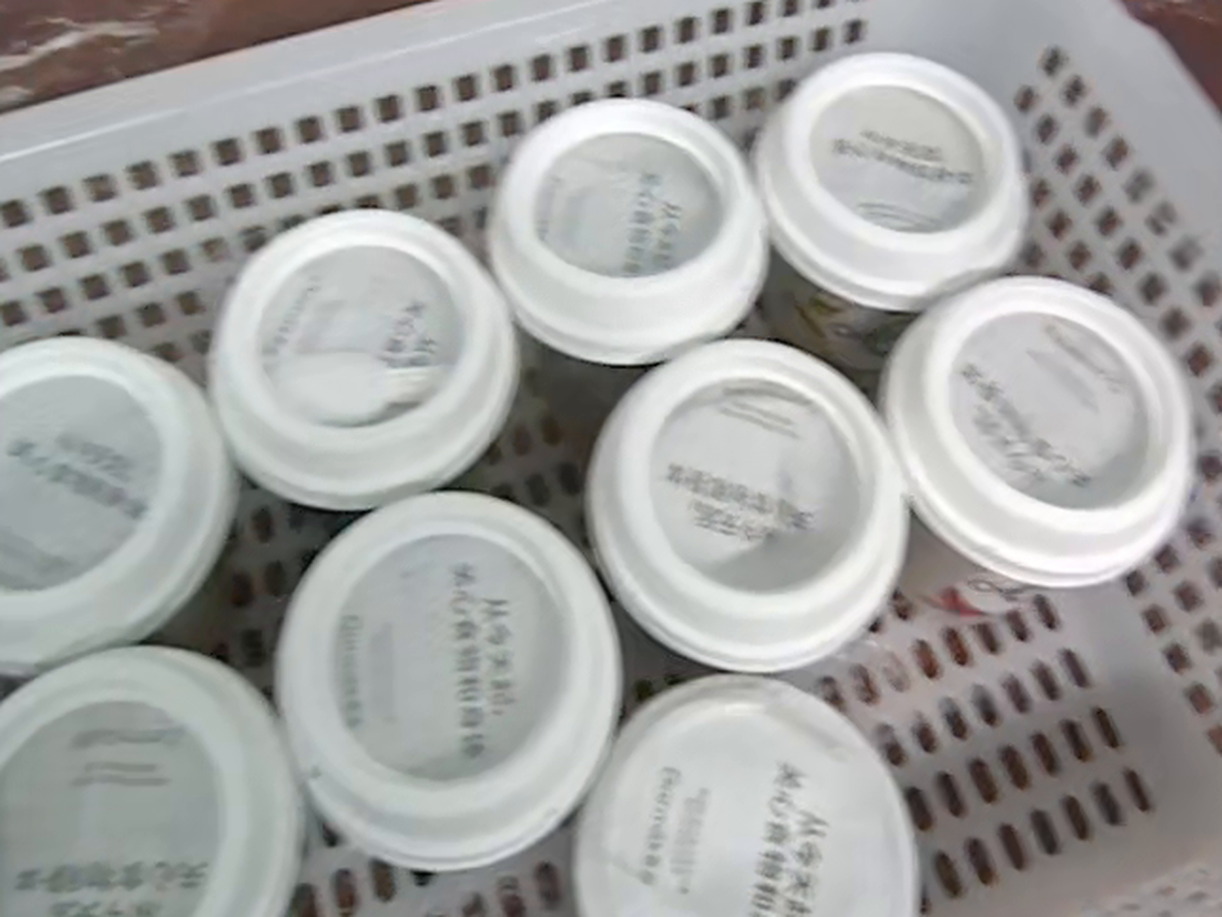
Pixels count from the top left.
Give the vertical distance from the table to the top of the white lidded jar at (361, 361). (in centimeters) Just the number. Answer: 9.0
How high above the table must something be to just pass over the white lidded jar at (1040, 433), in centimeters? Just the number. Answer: 8.9
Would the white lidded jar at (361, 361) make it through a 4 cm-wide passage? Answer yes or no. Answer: No.
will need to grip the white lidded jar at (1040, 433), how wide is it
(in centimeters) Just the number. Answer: 6.9
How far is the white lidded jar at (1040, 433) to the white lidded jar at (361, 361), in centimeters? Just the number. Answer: 16.5
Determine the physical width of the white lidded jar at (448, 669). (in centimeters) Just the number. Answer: 6.8
